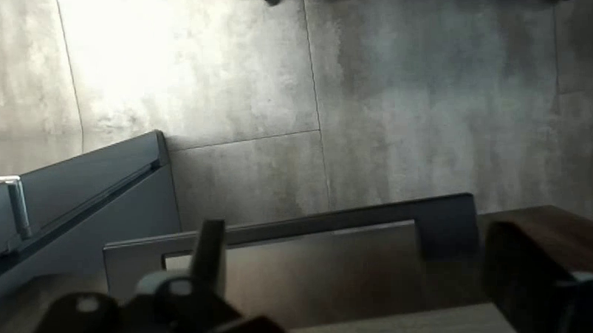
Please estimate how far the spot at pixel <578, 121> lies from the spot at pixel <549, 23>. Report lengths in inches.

7.7

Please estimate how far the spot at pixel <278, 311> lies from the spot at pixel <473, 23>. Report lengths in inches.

36.0

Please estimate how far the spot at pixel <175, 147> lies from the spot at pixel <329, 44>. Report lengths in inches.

14.0

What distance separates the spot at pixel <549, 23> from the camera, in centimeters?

106.8

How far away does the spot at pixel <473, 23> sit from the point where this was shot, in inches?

41.7

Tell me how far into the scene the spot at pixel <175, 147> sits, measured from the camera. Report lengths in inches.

41.4

